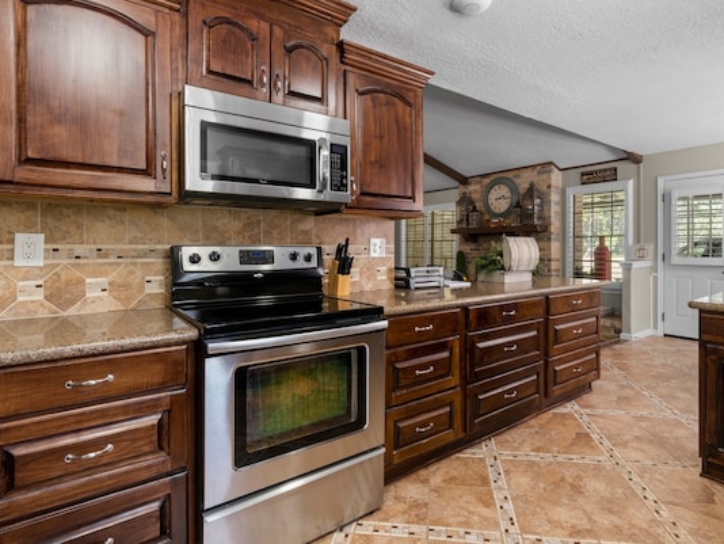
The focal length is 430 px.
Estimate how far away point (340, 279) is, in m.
2.275
